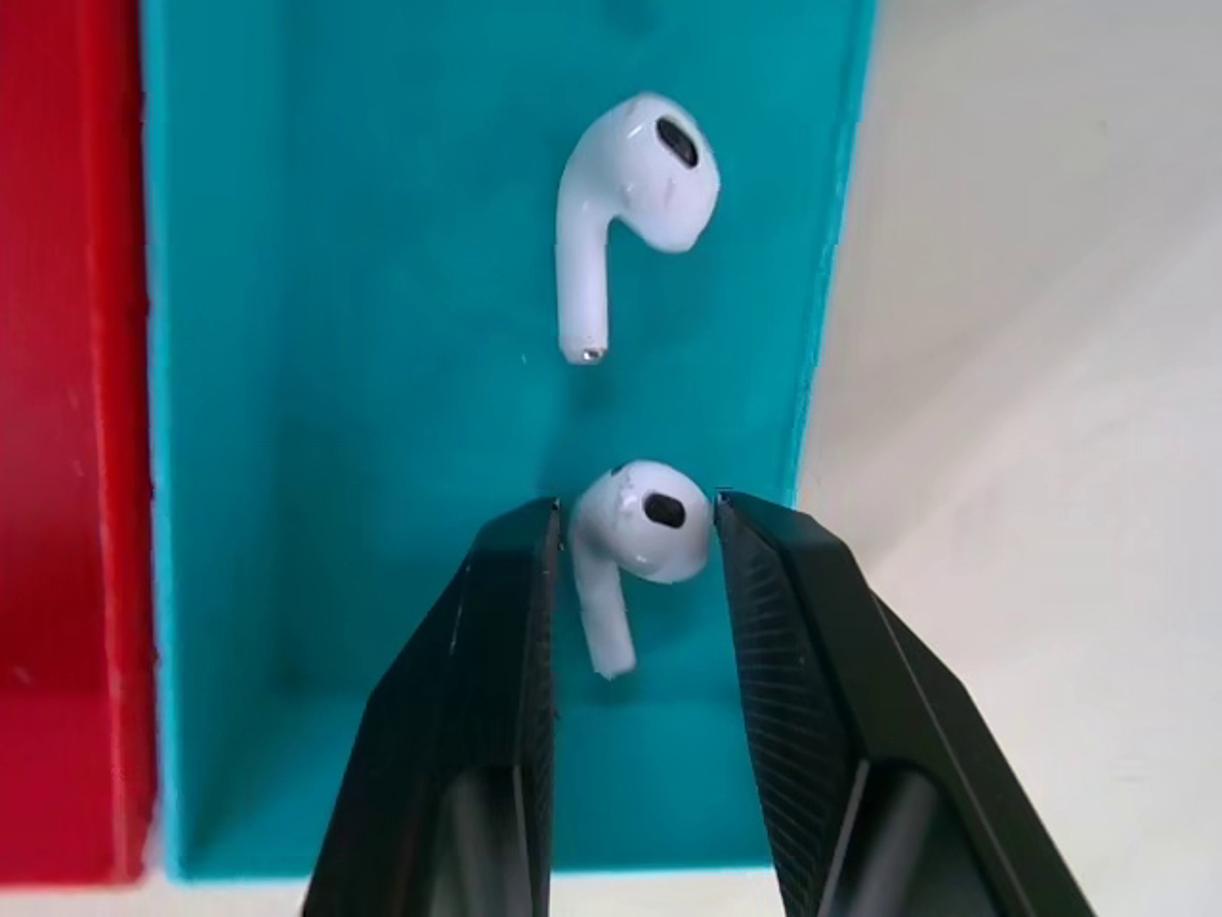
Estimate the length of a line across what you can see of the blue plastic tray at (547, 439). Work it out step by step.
Actual span: about 8.8 cm
Opposite edges: (153, 439), (800, 439)
Apparent span = 800 - 153 = 647 px
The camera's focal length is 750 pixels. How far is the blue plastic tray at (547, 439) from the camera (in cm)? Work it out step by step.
Distance = focal length * actual span / apparent span = 750 * 8.8 / 647 = 10.2 cm
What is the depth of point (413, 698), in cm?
6.4
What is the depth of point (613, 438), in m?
0.11
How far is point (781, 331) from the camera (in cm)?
11.3
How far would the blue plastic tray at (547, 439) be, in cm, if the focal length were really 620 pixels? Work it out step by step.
Distance = focal length * actual span / apparent span = 620 * 8.8 / 647 = 8.4 cm
